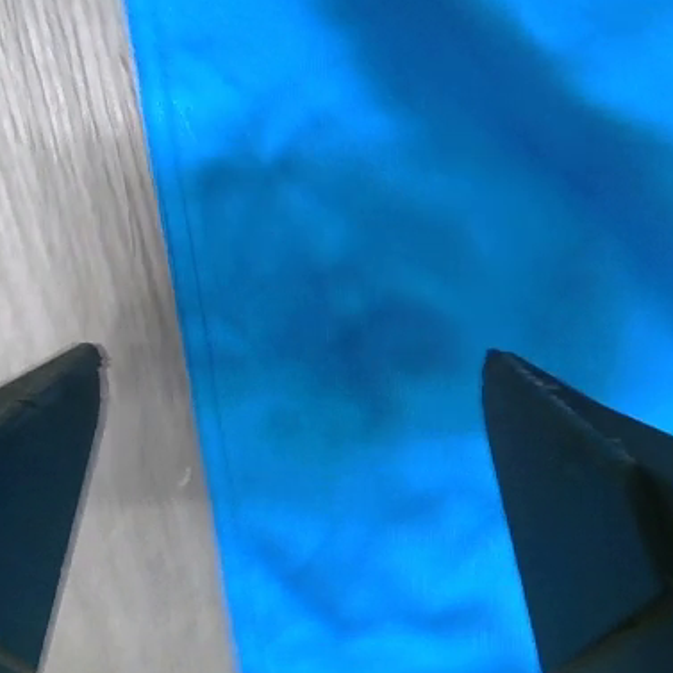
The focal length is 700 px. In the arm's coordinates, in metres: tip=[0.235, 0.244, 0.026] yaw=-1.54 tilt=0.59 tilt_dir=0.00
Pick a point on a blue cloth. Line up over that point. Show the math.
Blue cloth: at (532, 106)
Where the gripper would land: (289, 347)
Offset right in the picture ≈ 0.049 m
Offset up in the picture ≈ 0.055 m
Picture right, in the arm's axes = (cos(yaw), sin(yaw)) = (cos(-1.54), sin(-1.54)) = (0.031, -1.000)
Picture up, in the arm's axes = (-sin(yaw), cos(yaw)) = (1.000, 0.031)
Move = offset right × picture right + offset up × picture up = 0.049 × (0.031, -1.000) + 0.055 × (1.000, 0.031) = (0.057, -0.047) m
Target = tip + move = (0.235, 0.244) + (0.057, -0.047) = (0.292, 0.197) m
Length of the move = √(0.057² + (-0.047)²) = 0.074 m
Lined up before moving (within 0.02 m)? 0.074 ≥ 0.02, so no
